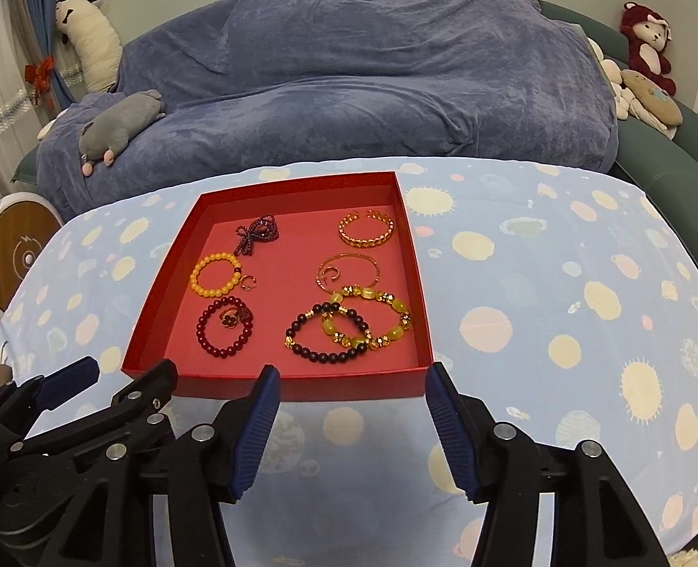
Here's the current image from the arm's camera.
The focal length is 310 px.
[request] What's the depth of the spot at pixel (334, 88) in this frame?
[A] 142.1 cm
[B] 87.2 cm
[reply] [B] 87.2 cm
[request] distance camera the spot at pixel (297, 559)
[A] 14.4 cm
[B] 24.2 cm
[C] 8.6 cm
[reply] [A] 14.4 cm
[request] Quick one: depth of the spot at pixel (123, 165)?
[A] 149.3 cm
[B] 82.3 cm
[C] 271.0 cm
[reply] [B] 82.3 cm
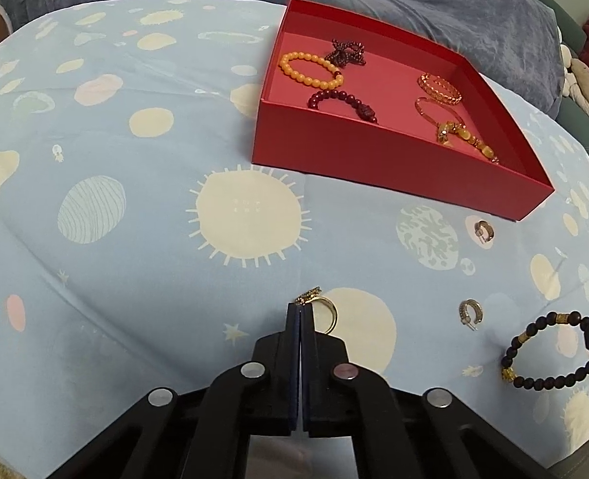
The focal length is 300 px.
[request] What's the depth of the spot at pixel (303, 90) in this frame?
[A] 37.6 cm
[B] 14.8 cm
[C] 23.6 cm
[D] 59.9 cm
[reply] [C] 23.6 cm
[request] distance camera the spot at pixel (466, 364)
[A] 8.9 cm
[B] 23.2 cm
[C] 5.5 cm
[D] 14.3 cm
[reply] [D] 14.3 cm
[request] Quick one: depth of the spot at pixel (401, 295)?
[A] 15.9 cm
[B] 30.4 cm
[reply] [A] 15.9 cm
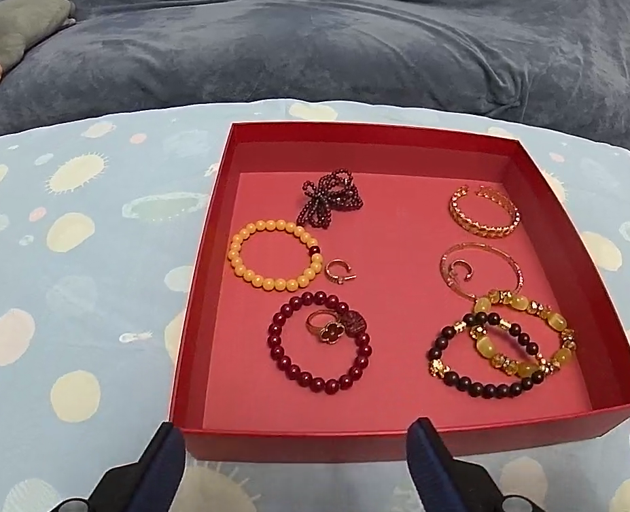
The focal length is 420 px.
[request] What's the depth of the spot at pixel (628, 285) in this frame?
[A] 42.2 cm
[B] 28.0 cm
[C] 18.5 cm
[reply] [B] 28.0 cm
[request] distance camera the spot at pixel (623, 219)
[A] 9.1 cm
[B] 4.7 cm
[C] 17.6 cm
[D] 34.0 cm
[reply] [D] 34.0 cm
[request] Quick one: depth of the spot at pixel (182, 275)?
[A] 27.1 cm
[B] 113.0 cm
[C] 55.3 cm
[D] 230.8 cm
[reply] [A] 27.1 cm
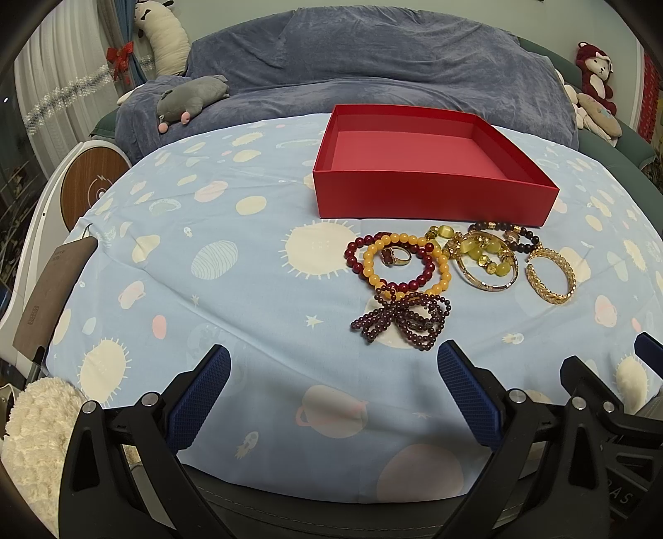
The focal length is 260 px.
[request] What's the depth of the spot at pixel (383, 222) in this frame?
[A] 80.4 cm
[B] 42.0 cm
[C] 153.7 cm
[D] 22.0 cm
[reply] [D] 22.0 cm
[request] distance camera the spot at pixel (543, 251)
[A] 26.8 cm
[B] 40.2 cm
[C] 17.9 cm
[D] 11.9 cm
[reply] [C] 17.9 cm
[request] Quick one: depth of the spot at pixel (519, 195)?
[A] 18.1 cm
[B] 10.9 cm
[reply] [A] 18.1 cm
